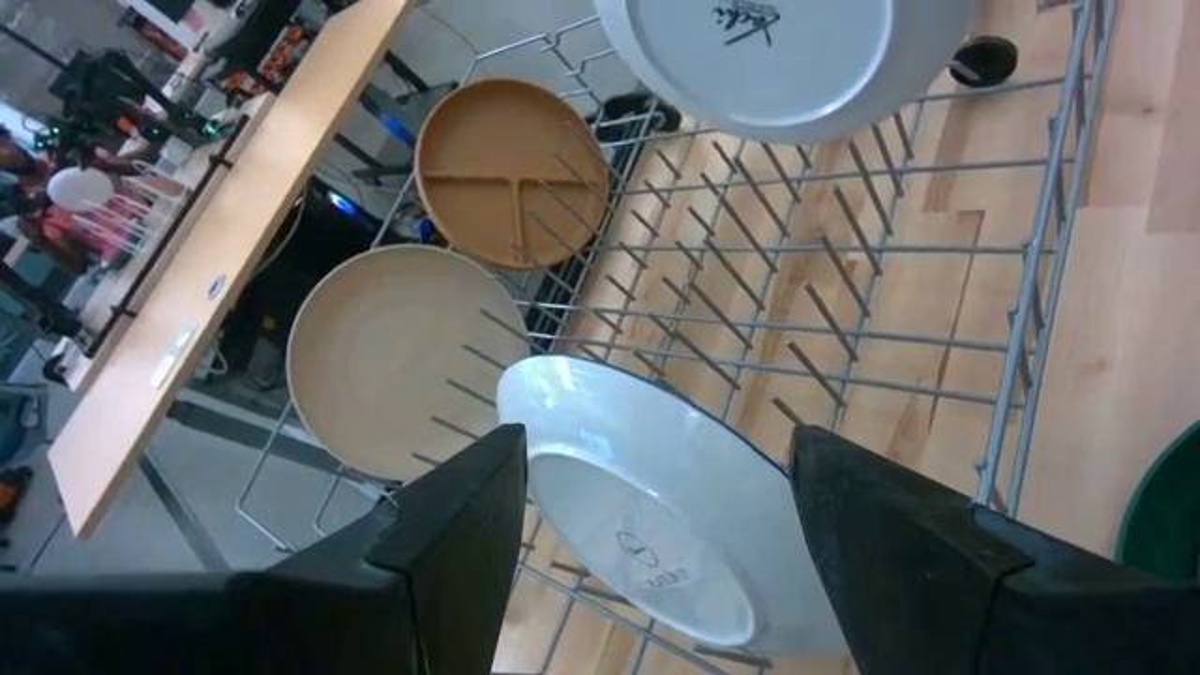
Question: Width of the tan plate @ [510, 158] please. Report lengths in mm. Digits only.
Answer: 179

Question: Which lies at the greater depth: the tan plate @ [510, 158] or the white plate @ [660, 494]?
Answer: tan plate

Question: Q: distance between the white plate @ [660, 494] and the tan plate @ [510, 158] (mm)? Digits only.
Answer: 421

